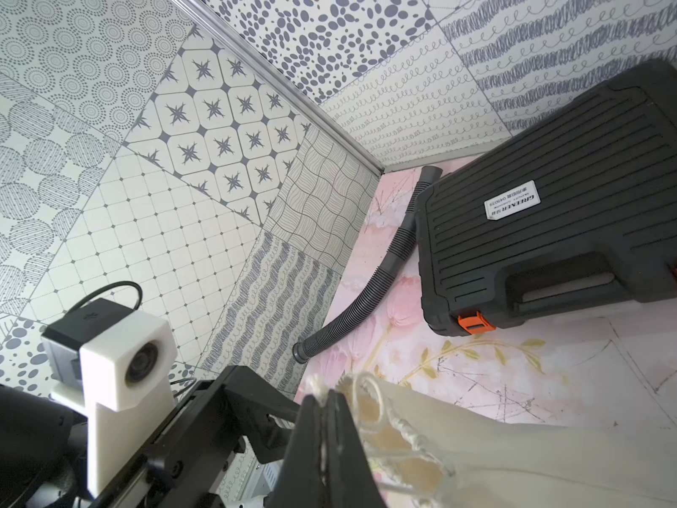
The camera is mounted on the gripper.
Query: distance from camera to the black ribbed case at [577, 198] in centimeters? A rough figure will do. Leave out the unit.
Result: 38
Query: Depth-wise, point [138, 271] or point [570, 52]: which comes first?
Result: point [570, 52]
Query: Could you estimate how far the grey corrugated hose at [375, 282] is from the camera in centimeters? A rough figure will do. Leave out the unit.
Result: 65
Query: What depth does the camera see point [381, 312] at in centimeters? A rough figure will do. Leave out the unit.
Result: 66
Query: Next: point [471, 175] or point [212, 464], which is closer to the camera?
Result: point [212, 464]
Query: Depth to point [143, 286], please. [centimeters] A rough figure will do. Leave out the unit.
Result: 60
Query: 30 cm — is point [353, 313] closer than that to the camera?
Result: no
